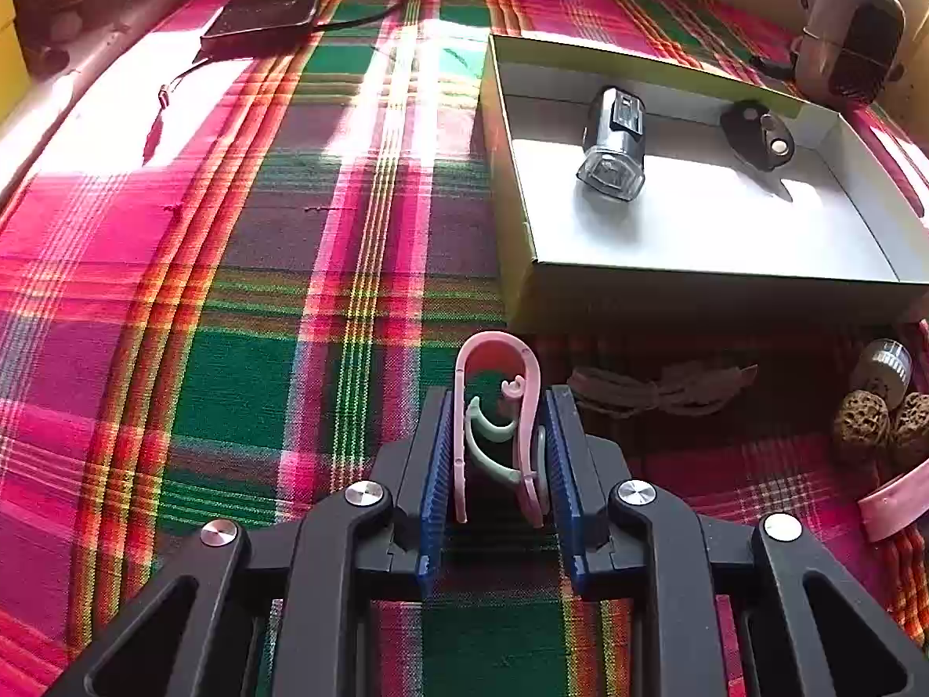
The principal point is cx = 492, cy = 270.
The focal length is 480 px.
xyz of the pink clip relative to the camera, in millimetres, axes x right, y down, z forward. [0, 36, 119]
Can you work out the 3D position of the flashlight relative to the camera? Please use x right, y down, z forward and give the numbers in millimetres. [50, -57, 195]
